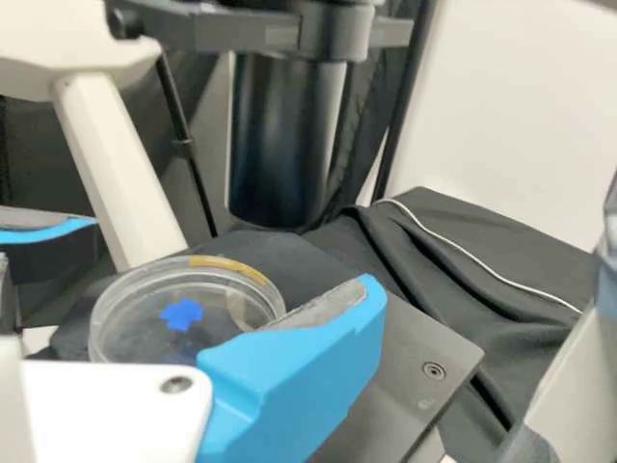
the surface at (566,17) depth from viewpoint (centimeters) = 74.1
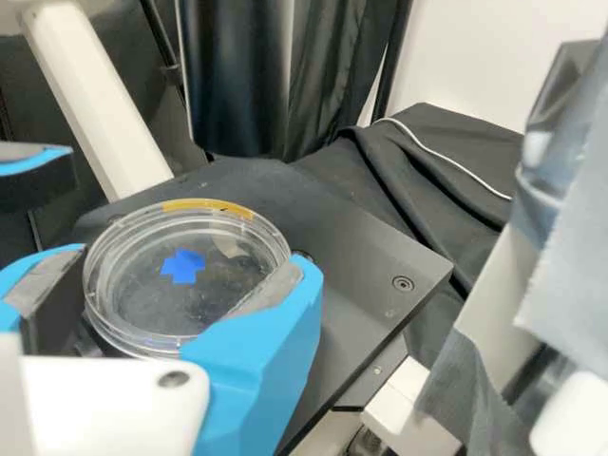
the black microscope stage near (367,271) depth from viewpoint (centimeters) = 25.1
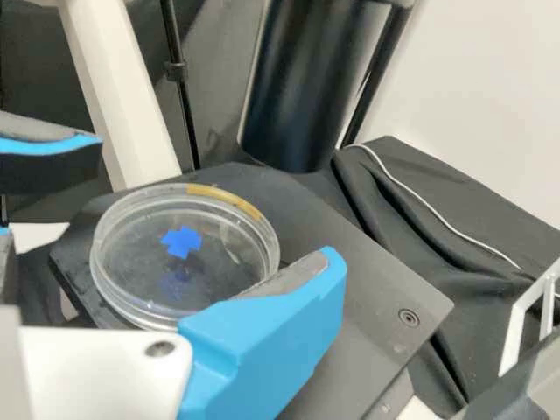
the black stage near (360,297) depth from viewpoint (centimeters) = 23.1
